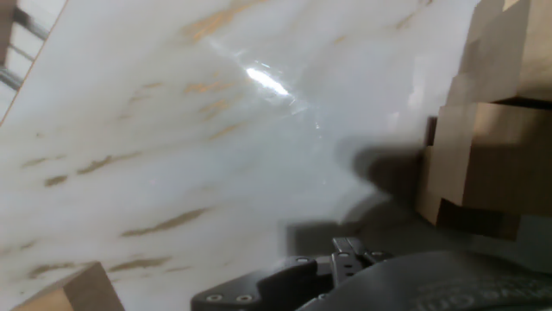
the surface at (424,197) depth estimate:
26cm
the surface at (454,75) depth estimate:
28cm
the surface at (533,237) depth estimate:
28cm
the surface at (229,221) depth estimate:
30cm
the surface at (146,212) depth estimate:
30cm
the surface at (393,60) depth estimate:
28cm
